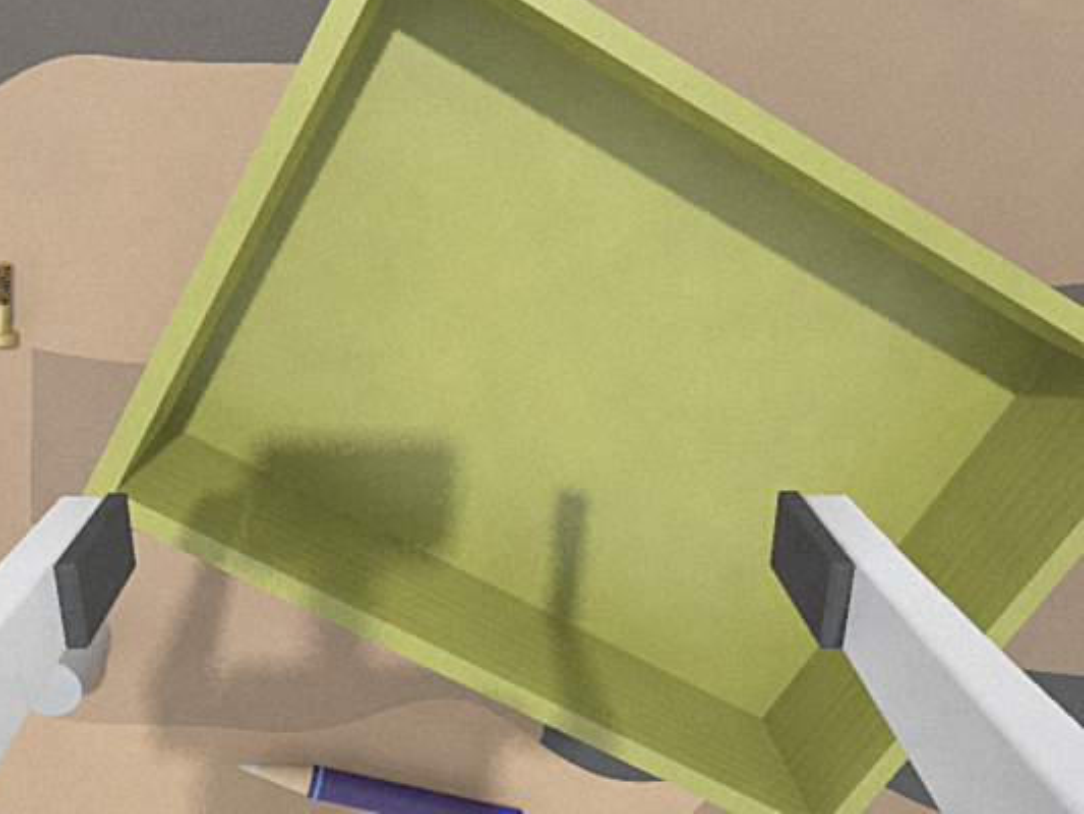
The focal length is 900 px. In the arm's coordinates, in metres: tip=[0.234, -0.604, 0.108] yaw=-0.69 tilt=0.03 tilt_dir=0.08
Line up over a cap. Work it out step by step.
Cap: pixel (72, 676)
Where the gripper would land: (436, 281)
Gap right in the image: about -0.099 m
Gap up in the image: about -0.102 m
Image right, in the arm's axes = (cos(yaw), sin(yaw)) = (cos(-0.69), sin(-0.69)) = (0.771, -0.637)
Image up, in the arm's axes = (-sin(yaw), cos(yaw)) = (0.637, 0.771)
Move = gap right * image right + gap up * image up = -0.099 * (0.771, -0.637) + (-0.102) * (0.637, 0.771) = (-0.141, -0.016) m
New position = tip + move = (0.234, -0.604) + (-0.141, -0.016) = (0.093, -0.620) m
Length of the move = sqrt((-0.141)^2 + (-0.016)^2) = 0.142 m
Lined up before the move (within 0.02 m)? 0.142 >= 0.02, so no
